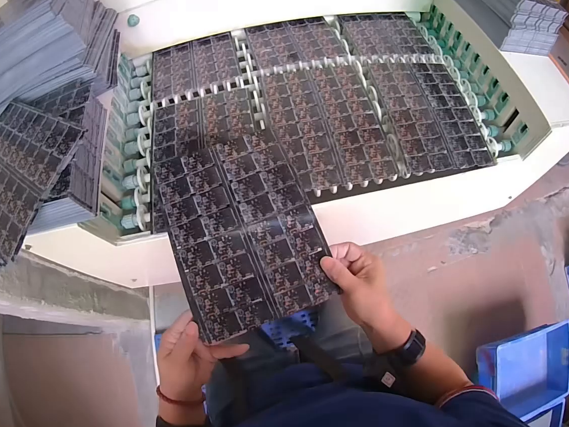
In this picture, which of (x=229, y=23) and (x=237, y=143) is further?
(x=229, y=23)

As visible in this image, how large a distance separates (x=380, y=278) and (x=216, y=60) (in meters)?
0.470

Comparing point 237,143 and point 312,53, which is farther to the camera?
point 312,53

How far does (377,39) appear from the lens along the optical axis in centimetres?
52.6

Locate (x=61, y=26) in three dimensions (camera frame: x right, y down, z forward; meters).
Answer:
(-0.273, -0.235, 0.256)

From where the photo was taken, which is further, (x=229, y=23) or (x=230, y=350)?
(x=229, y=23)

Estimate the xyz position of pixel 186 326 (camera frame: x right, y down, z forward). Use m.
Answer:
(-0.111, 0.131, 0.327)

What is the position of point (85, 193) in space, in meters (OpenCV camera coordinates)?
(-0.224, -0.022, 0.296)

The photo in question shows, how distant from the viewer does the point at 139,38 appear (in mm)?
491

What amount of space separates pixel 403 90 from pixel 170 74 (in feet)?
1.411

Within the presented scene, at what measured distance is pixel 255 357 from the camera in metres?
0.549

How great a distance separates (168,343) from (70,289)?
2.104 feet

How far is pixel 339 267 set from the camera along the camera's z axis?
1.154ft

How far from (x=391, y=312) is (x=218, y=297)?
8.01 inches

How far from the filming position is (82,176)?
0.298 meters

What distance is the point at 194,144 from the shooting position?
1.495 ft

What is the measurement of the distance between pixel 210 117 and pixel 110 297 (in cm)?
84.7

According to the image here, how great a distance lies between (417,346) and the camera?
13.57 inches

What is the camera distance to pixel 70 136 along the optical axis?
26.9cm

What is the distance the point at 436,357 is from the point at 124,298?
1108 mm

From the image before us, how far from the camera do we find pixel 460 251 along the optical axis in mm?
1291
